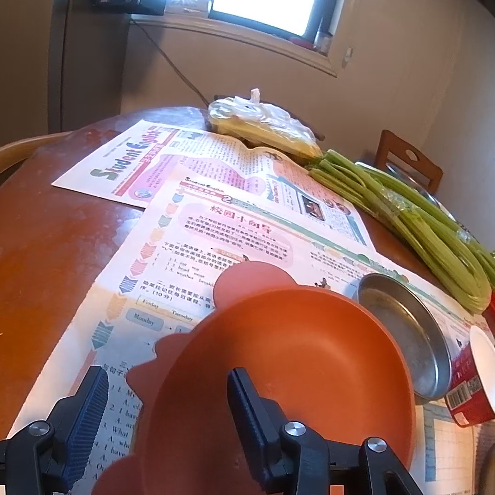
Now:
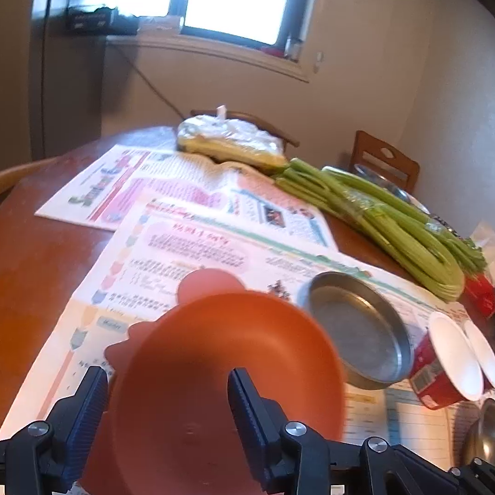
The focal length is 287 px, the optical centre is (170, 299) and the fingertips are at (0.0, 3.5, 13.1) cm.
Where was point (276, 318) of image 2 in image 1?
[336, 320]
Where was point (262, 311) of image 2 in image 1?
[320, 311]
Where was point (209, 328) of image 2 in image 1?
[260, 327]
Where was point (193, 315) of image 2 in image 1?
[243, 313]
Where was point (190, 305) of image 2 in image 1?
[240, 302]
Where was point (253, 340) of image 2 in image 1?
[307, 343]
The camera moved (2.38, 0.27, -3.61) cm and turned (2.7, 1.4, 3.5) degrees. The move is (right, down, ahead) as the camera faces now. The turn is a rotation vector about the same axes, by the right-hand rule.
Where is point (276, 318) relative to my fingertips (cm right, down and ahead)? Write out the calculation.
In image 1: (336, 320)
Lens distortion: too large to triangulate
Depth by eye ≈ 17.8 cm
Right of the camera ≈ 7.0 cm
Down from the camera ≈ 1.3 cm
From the fingertips = (right, down, depth) - fingertips = (7.0, 1.3, 17.8) - (0.0, 3.5, 13.1) = (7.0, -2.2, 4.7) cm
Between the fingers? no
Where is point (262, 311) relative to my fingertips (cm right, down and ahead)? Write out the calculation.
In image 1: (320, 311)
Lens distortion: too large to triangulate
Depth by eye ≈ 17.9 cm
Right of the camera ≈ 6.0 cm
Down from the camera ≈ 0.8 cm
From the fingertips = (right, down, depth) - fingertips = (6.0, 0.8, 17.9) - (0.0, 3.5, 13.1) = (6.0, -2.7, 4.8) cm
Between the fingers? no
